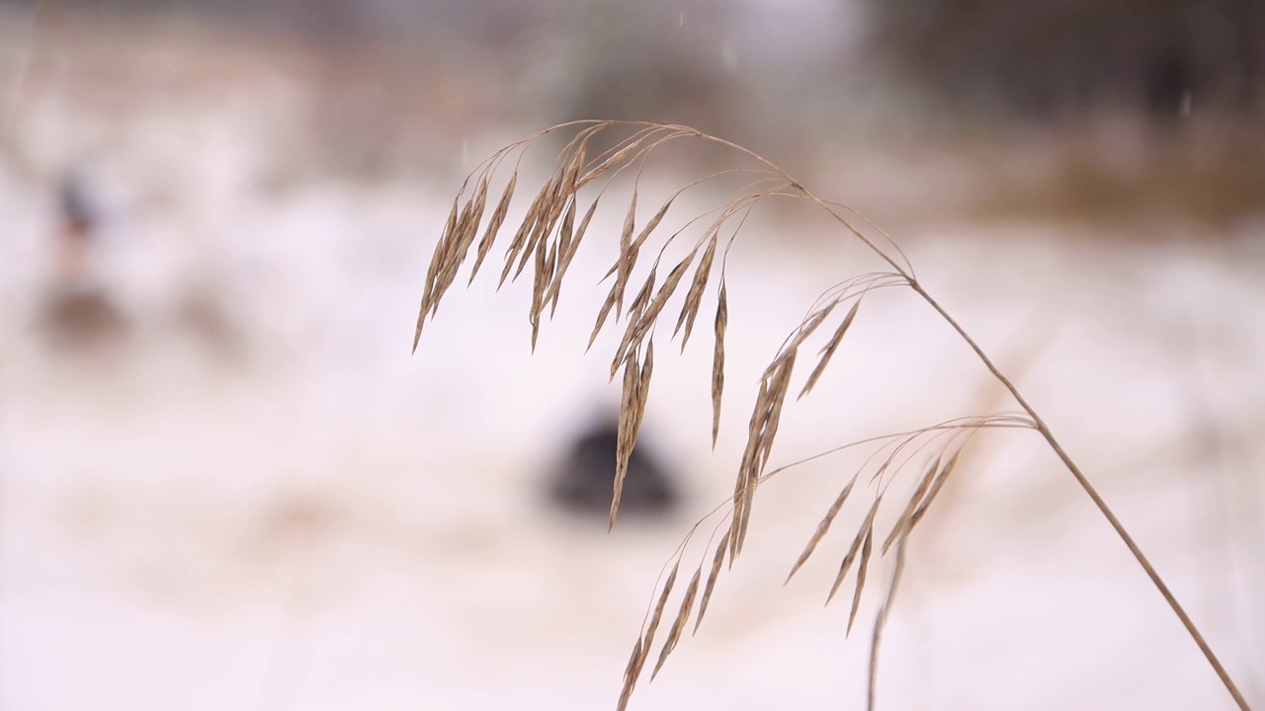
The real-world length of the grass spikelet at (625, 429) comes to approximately 2.7 cm.
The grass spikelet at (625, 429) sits 14.5 cm from the camera.
